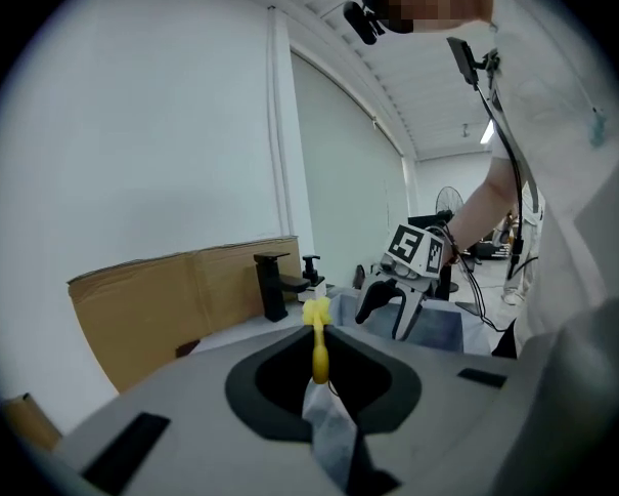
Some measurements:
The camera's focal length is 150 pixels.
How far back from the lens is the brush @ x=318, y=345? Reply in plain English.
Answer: It's roughly 0.093m from the lens.
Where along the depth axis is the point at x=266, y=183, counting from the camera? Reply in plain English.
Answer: 0.486m, roughly.
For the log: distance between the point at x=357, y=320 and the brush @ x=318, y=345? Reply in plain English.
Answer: approx 0.215m
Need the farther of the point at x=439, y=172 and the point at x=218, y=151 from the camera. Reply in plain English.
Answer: The point at x=439, y=172 lies farther out.
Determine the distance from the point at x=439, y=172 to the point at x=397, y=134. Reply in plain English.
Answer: Roughly 2.023m.
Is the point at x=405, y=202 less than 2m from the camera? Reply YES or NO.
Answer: NO
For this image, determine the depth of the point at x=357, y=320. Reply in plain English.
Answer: Looks like 0.275m.
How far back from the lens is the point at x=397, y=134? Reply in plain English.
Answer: The point at x=397, y=134 sits about 2.436m away.
